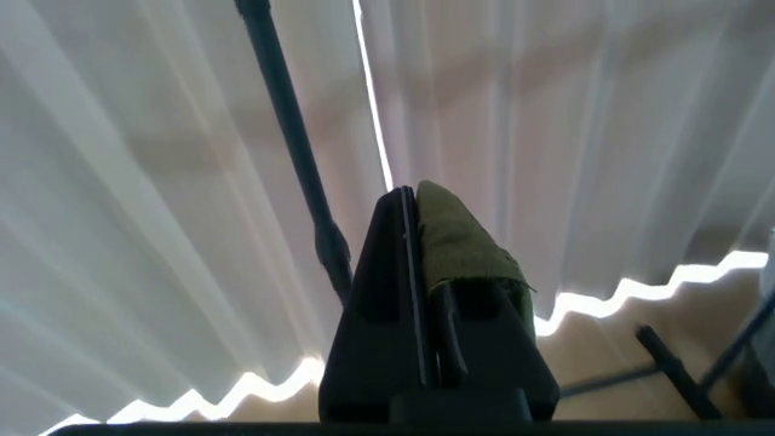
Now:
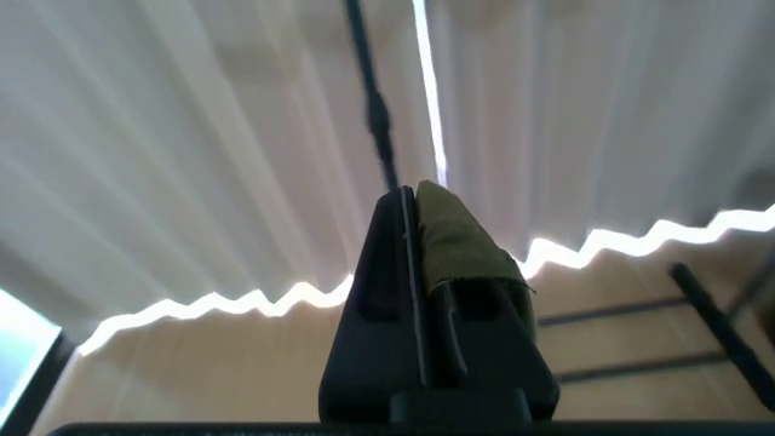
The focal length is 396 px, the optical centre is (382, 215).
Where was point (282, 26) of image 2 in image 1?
[211, 116]
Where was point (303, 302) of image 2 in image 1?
[252, 396]
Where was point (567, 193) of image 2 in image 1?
[533, 264]
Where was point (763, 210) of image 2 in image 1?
[715, 264]
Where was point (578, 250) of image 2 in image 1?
[548, 318]
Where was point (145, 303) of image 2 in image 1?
[52, 421]
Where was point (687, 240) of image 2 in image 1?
[646, 297]
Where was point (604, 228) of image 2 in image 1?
[571, 291]
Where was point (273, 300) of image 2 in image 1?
[214, 402]
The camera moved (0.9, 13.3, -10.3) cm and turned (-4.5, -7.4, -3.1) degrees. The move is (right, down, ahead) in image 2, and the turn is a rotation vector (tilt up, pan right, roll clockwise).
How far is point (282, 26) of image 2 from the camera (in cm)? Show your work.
Same point in image 1: (211, 116)
Lens distortion: small
With the camera's turn undone = (211, 116) rotated by (4.5, 7.4, 3.1) degrees = (272, 80)
Disparity in y = 80 - 26 = 54 px
Pixels from centre = 80 - 215 = -135 px
Depth = (focal length × move down - pixels from centre × move ahead) / disparity = (396 × 13.3 - (-135) × (-10.3)) / 54 = (5266.8 - 1390.5) / 54 = 3876.3 / 54 = 71.8 cm
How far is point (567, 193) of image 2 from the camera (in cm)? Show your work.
Same point in image 1: (533, 264)
Lens distortion: small
With the camera's turn undone = (533, 264) rotated by (4.5, 7.4, 3.1) degrees = (591, 245)
Disparity in y = 245 - 193 = 52 px
Pixels from centre = 245 - 215 = 30 px
Depth = (focal length × move down - pixels from centre × move ahead) / disparity = (396 × 13.3 - 30 × (-10.3)) / 52 = (5266.8 - (-309)) / 52 = 5575.8 / 52 = 107.2 cm
